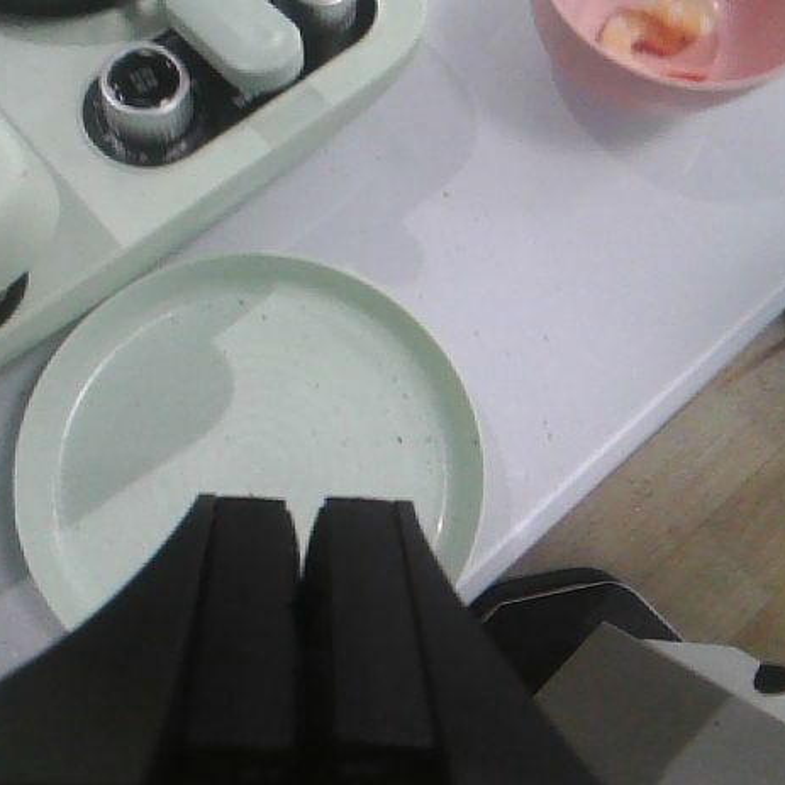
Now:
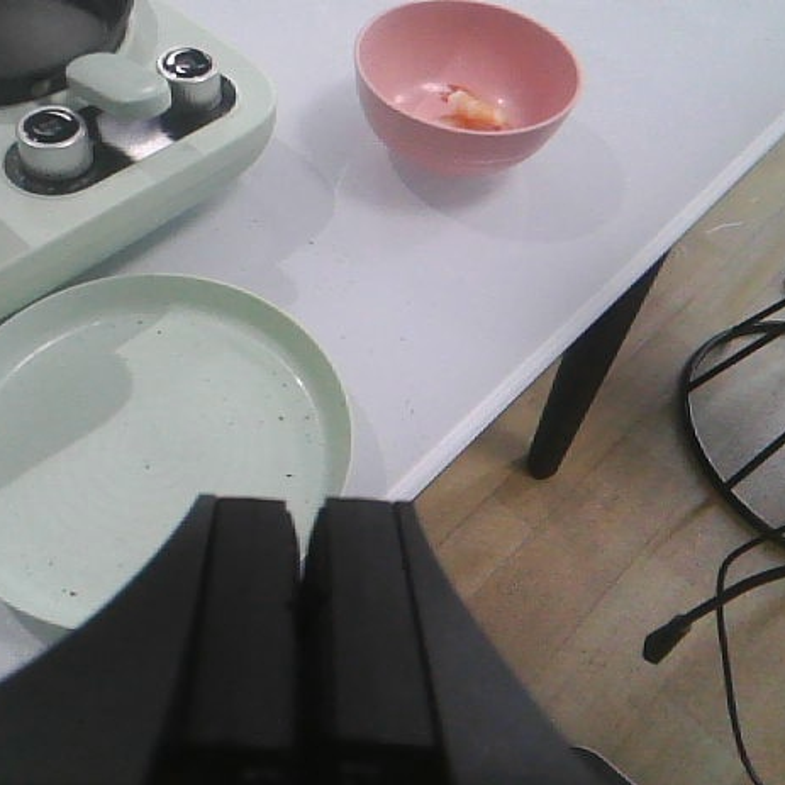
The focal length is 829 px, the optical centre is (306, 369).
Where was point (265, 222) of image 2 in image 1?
[391, 159]
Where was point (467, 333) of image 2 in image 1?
[623, 333]
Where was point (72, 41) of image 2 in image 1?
out of view
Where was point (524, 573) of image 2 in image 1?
hidden
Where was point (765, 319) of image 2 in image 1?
out of view
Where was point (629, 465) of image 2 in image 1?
hidden
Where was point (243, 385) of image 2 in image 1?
[357, 396]
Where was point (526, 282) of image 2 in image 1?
[703, 263]
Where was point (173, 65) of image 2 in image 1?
out of view
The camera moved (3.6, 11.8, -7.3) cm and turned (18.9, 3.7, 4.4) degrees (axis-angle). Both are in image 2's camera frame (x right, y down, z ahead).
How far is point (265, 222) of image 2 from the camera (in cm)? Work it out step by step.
Match in image 1: (391, 159)
Lens distortion: small
Without the rotation = (391, 159) rotated by (-18.9, -3.7, -4.4) degrees = (330, 433)
Parallax in y = 433 - 222 = 211 px
Pixels from centre = 433 - 369 = 64 px
Depth = (focal length * move down - pixels from centre * move ahead) / parallax = (829 * 11.8 - 64 * (-7.3)) / 211 = (9782.2 - (-467.2)) / 211 = 10249.4 / 211 = 48.6 cm
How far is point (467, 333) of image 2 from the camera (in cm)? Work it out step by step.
Match in image 1: (623, 333)
Lens distortion: small
Without the rotation = (623, 333) rotated by (-18.9, -3.7, -4.4) degrees = (580, 587)
Parallax in y = 587 - 333 = 254 px
Pixels from centre = 587 - 369 = 218 px
Depth = (focal length * move down - pixels from centre * move ahead) / parallax = (829 * 11.8 - 218 * (-7.3)) / 254 = (9782.2 - (-1591.4)) / 254 = 11373.6 / 254 = 44.8 cm
